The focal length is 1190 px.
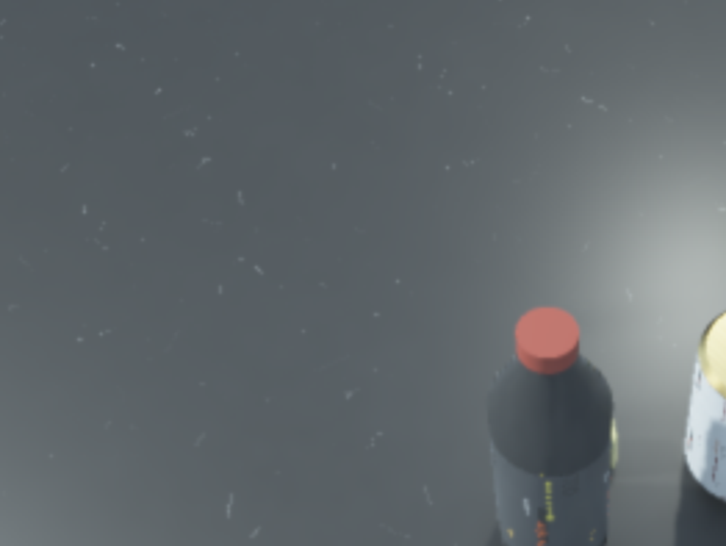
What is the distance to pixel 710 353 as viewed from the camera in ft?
2.14

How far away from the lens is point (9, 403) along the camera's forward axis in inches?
32.89

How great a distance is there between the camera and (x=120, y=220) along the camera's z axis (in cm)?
93.4

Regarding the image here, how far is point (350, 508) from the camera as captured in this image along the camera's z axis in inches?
29.42

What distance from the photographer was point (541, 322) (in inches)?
22.50
